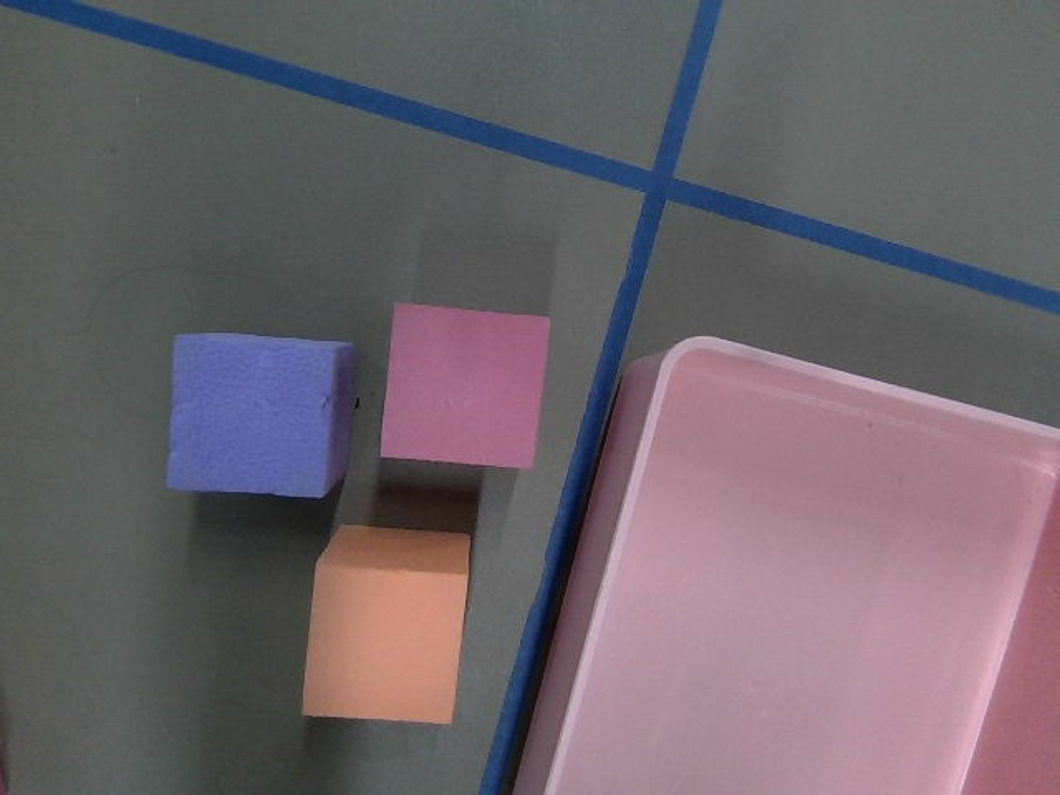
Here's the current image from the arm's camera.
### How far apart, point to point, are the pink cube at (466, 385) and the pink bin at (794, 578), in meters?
approximately 0.195 meters

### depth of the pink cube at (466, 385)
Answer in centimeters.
approximately 29.4 centimeters

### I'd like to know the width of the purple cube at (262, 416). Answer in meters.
approximately 0.070 meters

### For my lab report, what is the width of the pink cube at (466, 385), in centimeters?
approximately 6.0 centimeters

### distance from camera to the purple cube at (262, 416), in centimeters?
approximately 28.9 centimeters

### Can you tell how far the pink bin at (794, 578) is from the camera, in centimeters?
approximately 37.2 centimeters

